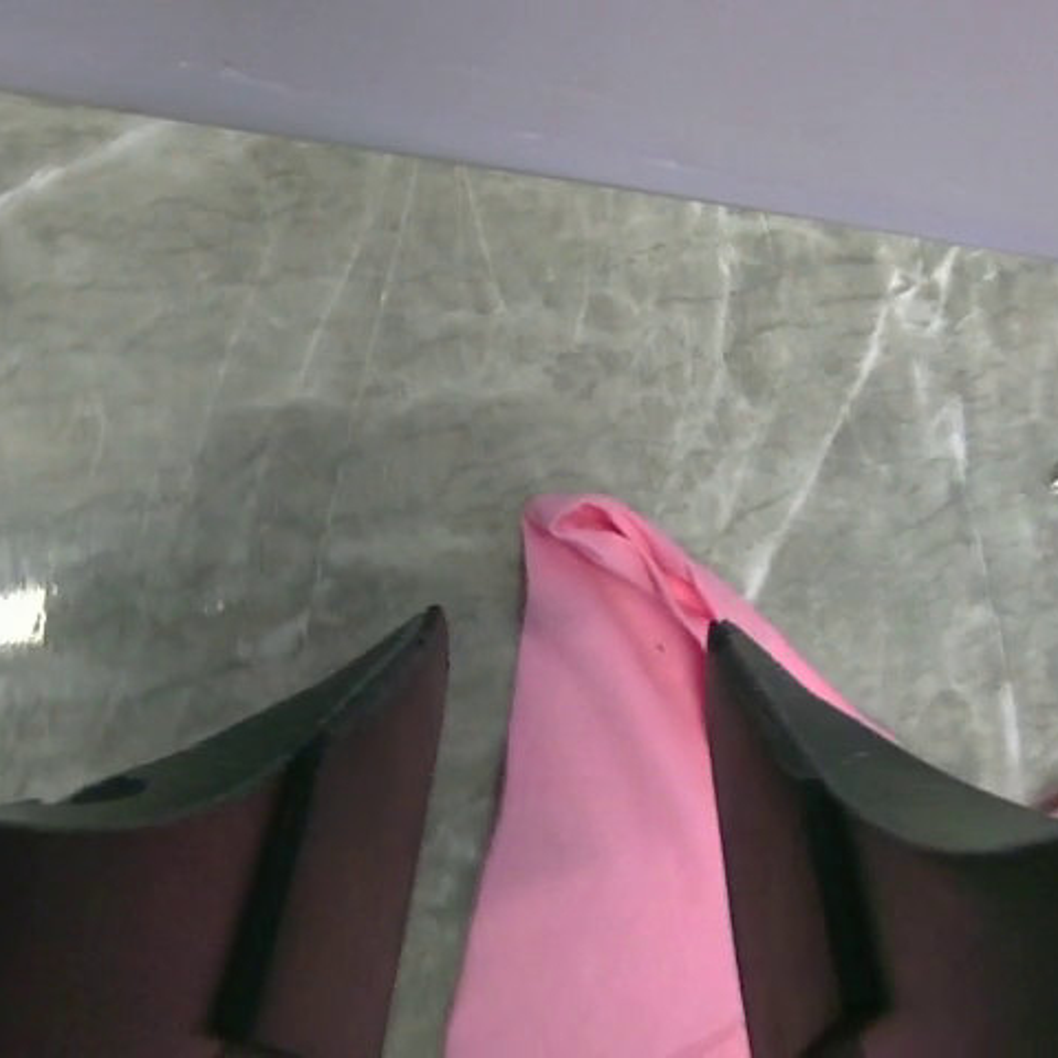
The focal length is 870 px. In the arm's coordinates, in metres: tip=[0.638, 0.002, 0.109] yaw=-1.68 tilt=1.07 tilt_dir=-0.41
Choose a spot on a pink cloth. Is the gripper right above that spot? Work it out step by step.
Pink cloth: at (600, 953)
Spot straight below the gripper: (431, 633)
Offset right in the image ≈ 0.053 m
Offset up in the image ≈ -0.089 m
Image right, in the arm's axes = (cos(yaw), sin(yaw)) = (cos(-1.68), sin(-1.68)) = (-0.109, -0.994)
Image up, in the arm's axes = (-sin(yaw), cos(yaw)) = (0.994, -0.109)
Move = offset right × image right + offset up × image up = 0.053 × (-0.109, -0.994) + (-0.089) × (0.994, -0.109) = (-0.094, -0.043) m
Goal = tip + move = (0.638, 0.002) + (-0.094, -0.043) = (0.544, -0.041) m
Distance to move = √((-0.094)² + (-0.043)²) = 0.103 m
Lined up (within 0.02 m)? 0.103 ≥ 0.02, so no
